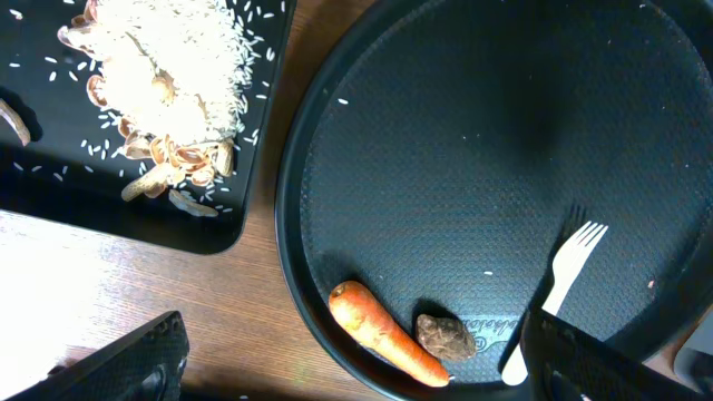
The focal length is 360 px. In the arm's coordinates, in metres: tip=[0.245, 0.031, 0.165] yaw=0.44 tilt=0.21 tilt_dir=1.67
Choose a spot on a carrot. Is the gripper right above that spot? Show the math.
Carrot: at (360, 313)
Going straight down, the gripper lands at: (340, 186)
Offset right in the image ~ 0.014 m
Offset up in the image ~ -0.086 m
Image right, in the arm's axes = (cos(yaw), sin(yaw)) = (cos(0.44), sin(0.44)) = (0.905, 0.426)
Image up, in the arm's axes = (-sin(yaw), cos(yaw)) = (-0.426, 0.905)
Move = offset right * image right + offset up * image up = 0.014 * (0.905, 0.426) + (-0.086) * (-0.426, 0.905) = (0.049, -0.072) m
New position = tip + move = (0.245, 0.031) + (0.049, -0.072) = (0.294, -0.041) m
Length of the move = sqrt(0.049**2 + (-0.072)**2) = 0.087 m
Lined up (within 0.02 m)? 0.087 >= 0.02, so no
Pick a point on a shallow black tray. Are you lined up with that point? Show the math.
Shallow black tray: at (80, 202)
Going straight down, the gripper lands at: (340, 186)
Offset right in the image ~ -0.174 m
Offset up in the image ~ -0.006 m
Image right, in the arm's axes = (cos(yaw), sin(yaw)) = (cos(0.44), sin(0.44)) = (0.905, 0.426)
Image up, in the arm's axes = (-sin(yaw), cos(yaw)) = (-0.426, 0.905)
Move = offset right * image right + offset up * image up = -0.174 * (0.905, 0.426) + (-0.006) * (-0.426, 0.905) = (-0.155, -0.080) m
New position = tip + move = (0.245, 0.031) + (-0.155, -0.080) = (0.090, -0.049) m
Length of the move = sqrt((-0.155)**2 + (-0.080)**2) = 0.174 m
Lined up (within 0.02 m)? 0.174 >= 0.02, so no
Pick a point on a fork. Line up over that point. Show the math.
Fork: at (575, 251)
Going straight down, the gripper lands at: (340, 186)
Offset right in the image ~ 0.191 m
Offset up in the image ~ -0.057 m
Image right, in the arm's axes = (cos(yaw), sin(yaw)) = (cos(0.44), sin(0.44)) = (0.905, 0.426)
Image up, in the arm's axes = (-sin(yaw), cos(yaw)) = (-0.426, 0.905)
Move = offset right * image right + offset up * image up = 0.191 * (0.905, 0.426) + (-0.057) * (-0.426, 0.905) = (0.197, 0.030) m
New position = tip + move = (0.245, 0.031) + (0.197, 0.030) = (0.442, 0.061) m
Length of the move = sqrt(0.197**2 + 0.030**2) = 0.199 m
Lined up before the move (within 0.02 m)? 0.199 >= 0.02, so no
